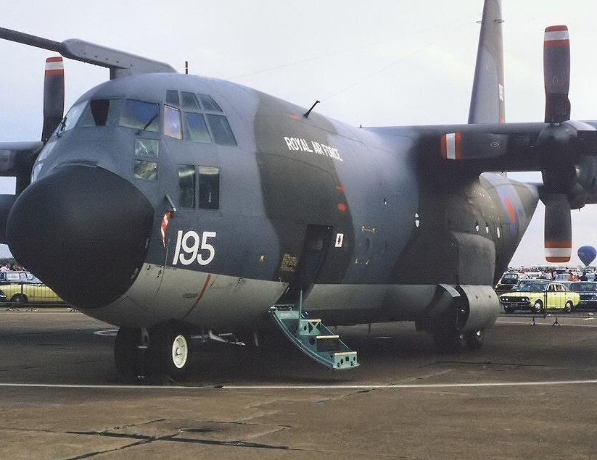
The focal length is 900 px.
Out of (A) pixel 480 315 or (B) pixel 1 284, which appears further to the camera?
(B) pixel 1 284

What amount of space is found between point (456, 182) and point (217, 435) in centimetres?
1263

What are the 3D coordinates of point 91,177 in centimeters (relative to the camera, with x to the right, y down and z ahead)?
(-270, -68, 1170)

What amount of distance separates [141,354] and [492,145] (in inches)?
354

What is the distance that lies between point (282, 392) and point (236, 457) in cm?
469

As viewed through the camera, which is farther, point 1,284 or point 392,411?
point 1,284

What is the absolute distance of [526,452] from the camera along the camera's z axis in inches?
317

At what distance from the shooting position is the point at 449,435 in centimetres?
897

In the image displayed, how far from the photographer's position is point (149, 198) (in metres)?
12.0

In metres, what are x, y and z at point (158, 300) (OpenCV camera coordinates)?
(-1.92, 0.96, 12.32)

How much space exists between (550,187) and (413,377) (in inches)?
231

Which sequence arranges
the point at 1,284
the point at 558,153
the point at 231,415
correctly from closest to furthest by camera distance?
1. the point at 231,415
2. the point at 558,153
3. the point at 1,284

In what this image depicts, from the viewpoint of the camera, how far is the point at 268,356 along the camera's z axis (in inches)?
697

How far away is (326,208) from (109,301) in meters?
4.56

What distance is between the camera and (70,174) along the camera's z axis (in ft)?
38.4

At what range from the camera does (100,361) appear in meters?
16.4

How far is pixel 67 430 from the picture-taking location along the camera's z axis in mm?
8987

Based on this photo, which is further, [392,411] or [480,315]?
[480,315]

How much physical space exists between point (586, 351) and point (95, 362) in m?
10.7

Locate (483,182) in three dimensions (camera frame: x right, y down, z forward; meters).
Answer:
(4.58, -1.19, 22.24)

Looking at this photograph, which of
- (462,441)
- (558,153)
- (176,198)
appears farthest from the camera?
(558,153)

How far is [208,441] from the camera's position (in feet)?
27.7

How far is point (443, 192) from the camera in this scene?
1973cm
